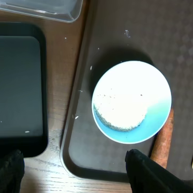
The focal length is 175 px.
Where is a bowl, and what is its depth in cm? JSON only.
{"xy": [158, 102], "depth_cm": 27.1}
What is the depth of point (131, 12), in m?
0.278
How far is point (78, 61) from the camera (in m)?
0.277
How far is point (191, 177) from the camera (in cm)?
33.0
